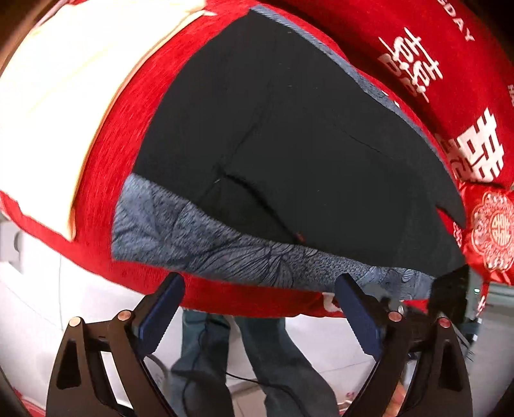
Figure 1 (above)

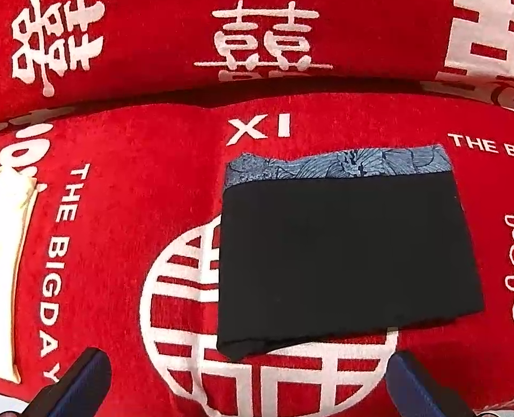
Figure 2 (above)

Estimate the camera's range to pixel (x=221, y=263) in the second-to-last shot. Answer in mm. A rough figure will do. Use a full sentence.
Along the camera's viewing axis, pixel (x=221, y=263) in the second-to-last shot is 114 millimeters out.
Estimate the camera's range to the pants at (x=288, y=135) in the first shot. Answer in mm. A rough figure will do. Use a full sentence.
The estimated depth of the pants at (x=288, y=135) in the first shot from the camera is 144 millimeters.
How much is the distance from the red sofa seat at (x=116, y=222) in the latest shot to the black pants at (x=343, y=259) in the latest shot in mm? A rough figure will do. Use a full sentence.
The red sofa seat at (x=116, y=222) in the latest shot and the black pants at (x=343, y=259) in the latest shot are 302 millimeters apart.
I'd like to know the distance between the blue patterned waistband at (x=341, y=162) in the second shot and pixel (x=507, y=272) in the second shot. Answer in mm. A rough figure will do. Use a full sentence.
The Euclidean distance from the blue patterned waistband at (x=341, y=162) in the second shot to pixel (x=507, y=272) in the second shot measures 282 millimeters.
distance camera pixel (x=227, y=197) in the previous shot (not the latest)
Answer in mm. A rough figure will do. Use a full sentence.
Pixel (x=227, y=197) in the previous shot (not the latest) has a depth from the camera of 119 millimeters.
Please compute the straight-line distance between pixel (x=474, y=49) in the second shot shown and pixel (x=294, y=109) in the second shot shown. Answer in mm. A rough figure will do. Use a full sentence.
As the crow flies, pixel (x=474, y=49) in the second shot shown to pixel (x=294, y=109) in the second shot shown is 329 millimeters.
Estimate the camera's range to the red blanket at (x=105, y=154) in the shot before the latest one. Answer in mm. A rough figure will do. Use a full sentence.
The red blanket at (x=105, y=154) in the shot before the latest one lies at roughly 110 millimeters from the camera.
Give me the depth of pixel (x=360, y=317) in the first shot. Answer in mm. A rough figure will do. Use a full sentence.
The picture puts pixel (x=360, y=317) in the first shot at a depth of 75 millimeters.
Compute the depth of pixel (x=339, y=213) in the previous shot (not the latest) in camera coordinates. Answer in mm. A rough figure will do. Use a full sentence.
Pixel (x=339, y=213) in the previous shot (not the latest) sits 164 millimeters from the camera.
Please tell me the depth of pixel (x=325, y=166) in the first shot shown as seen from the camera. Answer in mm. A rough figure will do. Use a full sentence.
The camera sees pixel (x=325, y=166) in the first shot shown at a depth of 160 millimeters.
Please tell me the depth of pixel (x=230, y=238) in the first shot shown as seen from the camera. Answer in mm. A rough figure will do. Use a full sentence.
Along the camera's viewing axis, pixel (x=230, y=238) in the first shot shown is 118 millimeters out.
